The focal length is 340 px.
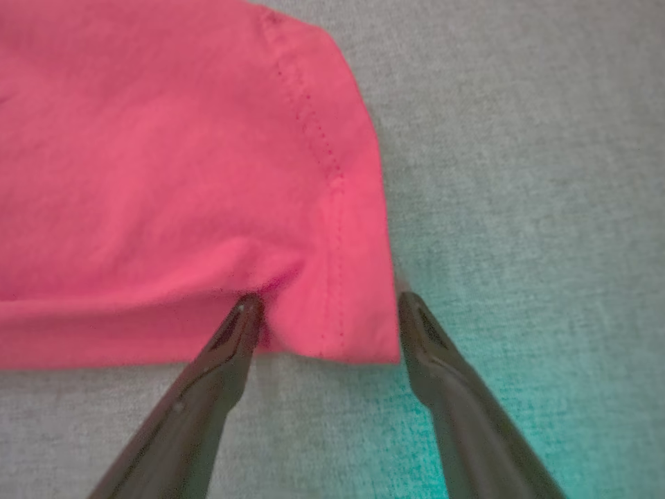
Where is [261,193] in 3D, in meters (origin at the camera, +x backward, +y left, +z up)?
(-0.099, 0.020, 0.016)

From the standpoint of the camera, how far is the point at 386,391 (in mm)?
95

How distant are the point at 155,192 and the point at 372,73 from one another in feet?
0.285

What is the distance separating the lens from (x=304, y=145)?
10.3cm

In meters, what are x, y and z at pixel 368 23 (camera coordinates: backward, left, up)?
(-0.138, -0.014, 0.087)

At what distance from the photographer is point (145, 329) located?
0.099m

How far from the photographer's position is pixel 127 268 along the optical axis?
0.099 m

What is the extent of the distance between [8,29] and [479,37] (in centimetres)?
17.1

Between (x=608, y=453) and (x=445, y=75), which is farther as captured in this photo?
(x=445, y=75)

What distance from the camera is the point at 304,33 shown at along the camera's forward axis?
0.348 ft

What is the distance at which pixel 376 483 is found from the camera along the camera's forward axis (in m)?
0.088

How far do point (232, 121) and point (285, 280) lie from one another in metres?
0.051

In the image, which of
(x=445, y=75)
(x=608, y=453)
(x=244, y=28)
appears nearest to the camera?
(x=608, y=453)

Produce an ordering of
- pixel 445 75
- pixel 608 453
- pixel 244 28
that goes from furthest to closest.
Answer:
1. pixel 445 75
2. pixel 244 28
3. pixel 608 453

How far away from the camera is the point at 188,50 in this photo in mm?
108

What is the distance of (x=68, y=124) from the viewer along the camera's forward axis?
113 millimetres

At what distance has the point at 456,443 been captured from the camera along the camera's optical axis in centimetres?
6.4

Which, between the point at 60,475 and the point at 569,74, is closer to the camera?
the point at 60,475

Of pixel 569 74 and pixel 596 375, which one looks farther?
pixel 569 74

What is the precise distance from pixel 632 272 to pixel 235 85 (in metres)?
0.128

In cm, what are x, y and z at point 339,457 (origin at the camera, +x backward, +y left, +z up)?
(-9.0, -0.2, -5.8)

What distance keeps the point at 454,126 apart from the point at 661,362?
92mm

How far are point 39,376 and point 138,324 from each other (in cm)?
4.4
